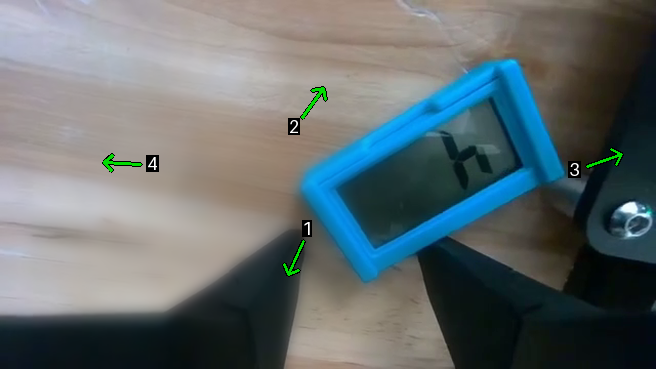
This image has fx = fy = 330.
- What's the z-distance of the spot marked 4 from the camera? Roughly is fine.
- approximately 10 centimeters
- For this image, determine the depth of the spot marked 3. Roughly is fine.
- approximately 8 centimeters
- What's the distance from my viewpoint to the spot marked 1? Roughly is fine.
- approximately 9 centimeters
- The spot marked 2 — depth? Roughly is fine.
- approximately 9 centimeters
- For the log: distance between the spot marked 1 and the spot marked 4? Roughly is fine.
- approximately 6 centimeters
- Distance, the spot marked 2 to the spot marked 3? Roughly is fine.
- approximately 7 centimeters
